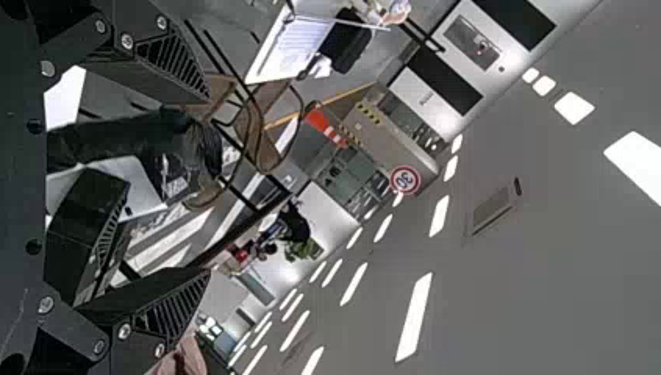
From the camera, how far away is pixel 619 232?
2188 mm

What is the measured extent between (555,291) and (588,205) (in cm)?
82.6

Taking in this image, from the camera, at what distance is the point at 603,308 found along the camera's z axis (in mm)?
1901

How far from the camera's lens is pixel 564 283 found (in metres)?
2.246

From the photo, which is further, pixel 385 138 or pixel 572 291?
pixel 385 138

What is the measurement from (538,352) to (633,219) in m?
1.068

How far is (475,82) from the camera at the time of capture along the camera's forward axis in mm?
8180

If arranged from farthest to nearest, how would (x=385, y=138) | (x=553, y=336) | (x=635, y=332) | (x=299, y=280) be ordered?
(x=299, y=280)
(x=385, y=138)
(x=553, y=336)
(x=635, y=332)

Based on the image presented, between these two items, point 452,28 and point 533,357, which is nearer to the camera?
point 533,357

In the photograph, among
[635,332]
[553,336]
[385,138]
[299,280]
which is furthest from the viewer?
[299,280]

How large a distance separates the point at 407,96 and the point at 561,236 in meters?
6.732

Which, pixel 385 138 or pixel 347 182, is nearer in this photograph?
pixel 385 138

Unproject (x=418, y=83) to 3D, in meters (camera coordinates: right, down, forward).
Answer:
(2.226, -2.651, 8.581)

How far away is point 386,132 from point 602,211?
18.190ft

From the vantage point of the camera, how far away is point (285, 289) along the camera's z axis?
9230 mm

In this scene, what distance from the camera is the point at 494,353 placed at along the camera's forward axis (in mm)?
2323

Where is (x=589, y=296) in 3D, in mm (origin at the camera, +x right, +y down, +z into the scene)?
(1570, 659, 2031)

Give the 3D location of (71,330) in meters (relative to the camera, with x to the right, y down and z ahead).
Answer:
(-0.080, 0.044, 0.103)

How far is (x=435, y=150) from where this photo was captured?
8.945m

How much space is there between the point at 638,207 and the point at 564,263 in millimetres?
575

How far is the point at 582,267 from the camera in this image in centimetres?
222.3

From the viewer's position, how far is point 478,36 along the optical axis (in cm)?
783.0

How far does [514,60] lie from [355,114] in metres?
3.932
